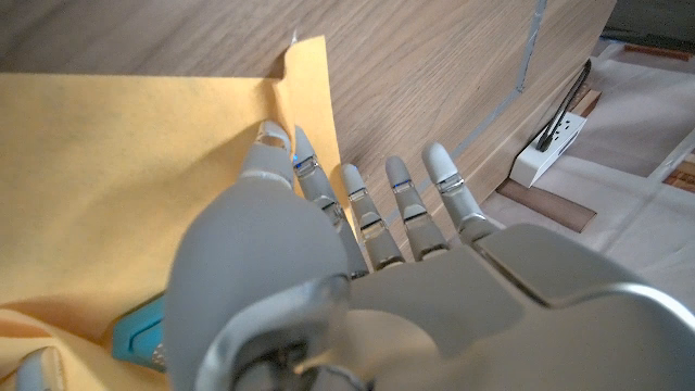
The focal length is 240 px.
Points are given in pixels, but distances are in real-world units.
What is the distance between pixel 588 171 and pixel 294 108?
603 mm

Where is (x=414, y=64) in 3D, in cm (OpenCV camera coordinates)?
(4.5, -8.9, 16.3)

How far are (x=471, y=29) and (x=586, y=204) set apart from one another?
18.05 inches

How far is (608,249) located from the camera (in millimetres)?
404

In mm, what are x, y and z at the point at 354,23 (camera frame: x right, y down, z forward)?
(3, -89, 127)

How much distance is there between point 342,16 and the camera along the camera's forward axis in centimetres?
12.2

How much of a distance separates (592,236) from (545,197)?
9.4 cm

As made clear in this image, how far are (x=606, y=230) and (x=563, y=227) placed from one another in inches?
2.21

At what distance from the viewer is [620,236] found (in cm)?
40.4

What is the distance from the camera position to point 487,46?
7.72 inches

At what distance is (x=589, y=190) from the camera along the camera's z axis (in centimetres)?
45.5

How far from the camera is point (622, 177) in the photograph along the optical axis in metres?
0.442

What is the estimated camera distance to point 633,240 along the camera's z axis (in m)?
0.394

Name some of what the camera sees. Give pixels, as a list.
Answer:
- phone (138, 328)
- white power strip (555, 146)

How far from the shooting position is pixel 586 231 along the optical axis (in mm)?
427
